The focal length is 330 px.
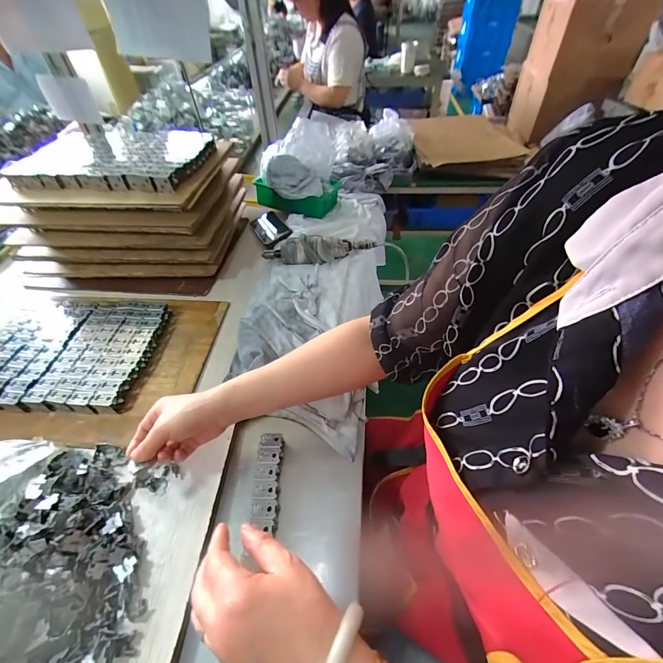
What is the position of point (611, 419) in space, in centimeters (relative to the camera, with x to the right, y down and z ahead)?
(13.3, 4.2, 15.7)

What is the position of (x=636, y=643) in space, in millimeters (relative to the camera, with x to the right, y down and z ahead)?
(124, 127, 135)

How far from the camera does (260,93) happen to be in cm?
118.9

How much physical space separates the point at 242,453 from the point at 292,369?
0.170m

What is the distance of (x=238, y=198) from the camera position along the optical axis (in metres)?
0.843

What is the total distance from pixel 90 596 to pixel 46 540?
0.085 meters

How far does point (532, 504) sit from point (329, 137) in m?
1.263

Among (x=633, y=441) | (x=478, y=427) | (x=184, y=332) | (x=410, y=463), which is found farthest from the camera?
(x=184, y=332)

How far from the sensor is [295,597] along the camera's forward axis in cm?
24.3

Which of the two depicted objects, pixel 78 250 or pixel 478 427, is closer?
pixel 478 427

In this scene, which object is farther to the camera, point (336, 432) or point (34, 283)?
point (34, 283)

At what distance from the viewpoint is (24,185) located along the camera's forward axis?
62.7cm

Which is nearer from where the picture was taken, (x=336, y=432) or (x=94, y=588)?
(x=94, y=588)

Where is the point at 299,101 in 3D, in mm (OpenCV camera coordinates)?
(-198, -1445, 2073)

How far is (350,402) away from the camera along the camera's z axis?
534 mm

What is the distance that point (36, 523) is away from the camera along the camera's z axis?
0.389 meters

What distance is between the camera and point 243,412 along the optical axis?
1.361ft

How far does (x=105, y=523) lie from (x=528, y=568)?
0.452 meters

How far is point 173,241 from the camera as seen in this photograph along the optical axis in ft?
2.069

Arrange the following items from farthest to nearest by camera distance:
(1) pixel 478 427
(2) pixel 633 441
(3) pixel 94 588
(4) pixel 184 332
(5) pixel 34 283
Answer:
(5) pixel 34 283 → (4) pixel 184 332 → (3) pixel 94 588 → (1) pixel 478 427 → (2) pixel 633 441

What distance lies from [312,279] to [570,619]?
0.542m

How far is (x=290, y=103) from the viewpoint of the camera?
6.648 feet

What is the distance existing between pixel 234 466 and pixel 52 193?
2.051 ft
